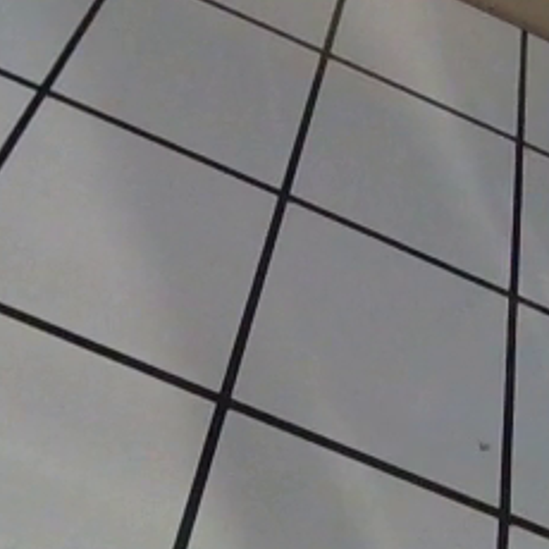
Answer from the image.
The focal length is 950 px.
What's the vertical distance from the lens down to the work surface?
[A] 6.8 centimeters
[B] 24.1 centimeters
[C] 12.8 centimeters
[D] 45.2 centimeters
B
